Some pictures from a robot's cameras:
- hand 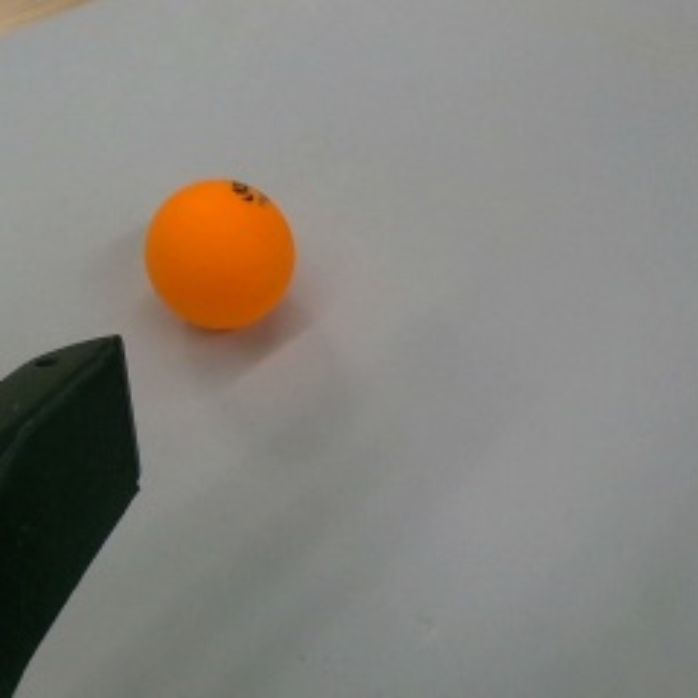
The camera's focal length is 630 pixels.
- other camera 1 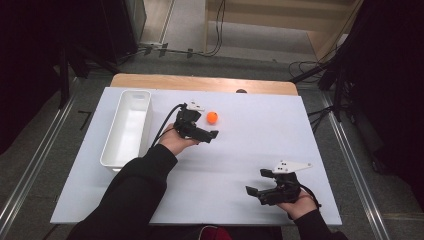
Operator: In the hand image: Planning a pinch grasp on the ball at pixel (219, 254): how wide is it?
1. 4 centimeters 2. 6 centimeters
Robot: 1
